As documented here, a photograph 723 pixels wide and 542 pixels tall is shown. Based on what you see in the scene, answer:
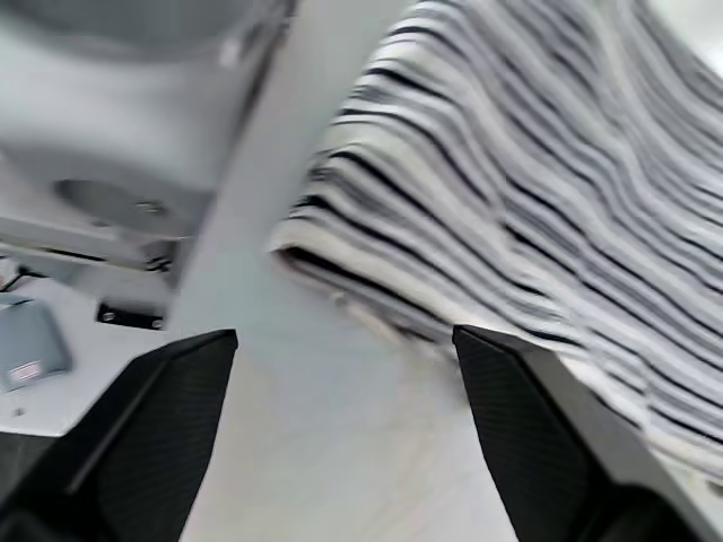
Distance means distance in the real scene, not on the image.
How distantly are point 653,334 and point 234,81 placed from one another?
196 millimetres

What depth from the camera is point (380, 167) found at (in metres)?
0.108

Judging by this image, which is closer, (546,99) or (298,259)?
(298,259)

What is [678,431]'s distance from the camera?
0.484 ft

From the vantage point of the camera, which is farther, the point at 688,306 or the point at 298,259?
the point at 688,306

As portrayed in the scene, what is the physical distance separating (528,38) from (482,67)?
0.029 m

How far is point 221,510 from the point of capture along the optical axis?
0.299 feet

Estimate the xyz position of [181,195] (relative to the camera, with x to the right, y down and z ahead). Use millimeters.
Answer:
(-60, -34, 116)

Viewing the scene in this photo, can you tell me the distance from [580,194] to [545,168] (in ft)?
0.067

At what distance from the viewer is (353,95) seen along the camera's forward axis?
0.381 feet

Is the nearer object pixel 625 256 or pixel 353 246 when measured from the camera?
pixel 353 246

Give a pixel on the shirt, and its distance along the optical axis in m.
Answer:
(486, 215), 0.128 m

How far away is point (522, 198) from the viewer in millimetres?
136

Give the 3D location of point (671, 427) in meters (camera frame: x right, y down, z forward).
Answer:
(0.136, 0.057, 0.147)

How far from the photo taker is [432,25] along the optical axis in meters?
0.123

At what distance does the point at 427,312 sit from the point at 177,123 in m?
0.097

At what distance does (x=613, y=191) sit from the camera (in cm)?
15.4

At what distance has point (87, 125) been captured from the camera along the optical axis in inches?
3.92
